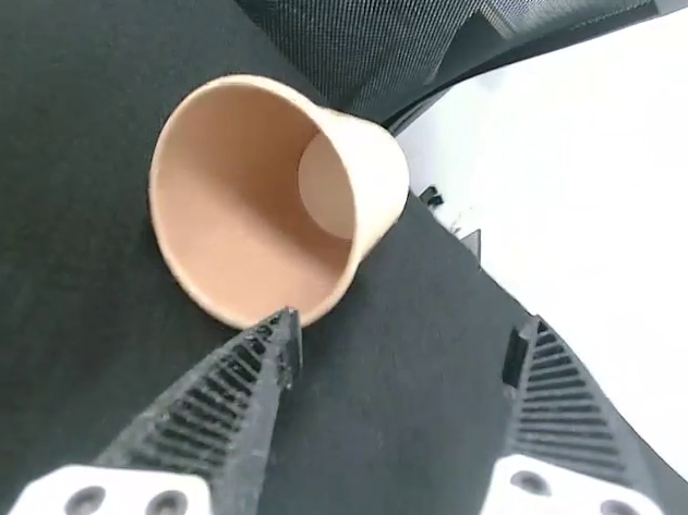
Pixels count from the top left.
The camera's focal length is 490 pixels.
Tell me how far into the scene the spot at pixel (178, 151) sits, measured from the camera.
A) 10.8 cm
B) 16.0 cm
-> B
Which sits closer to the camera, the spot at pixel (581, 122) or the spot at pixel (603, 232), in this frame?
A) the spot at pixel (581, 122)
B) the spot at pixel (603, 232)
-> B
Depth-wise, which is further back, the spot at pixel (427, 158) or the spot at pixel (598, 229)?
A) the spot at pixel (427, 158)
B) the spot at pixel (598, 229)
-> A
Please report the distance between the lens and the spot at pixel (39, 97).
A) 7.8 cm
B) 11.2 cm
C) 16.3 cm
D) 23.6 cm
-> C
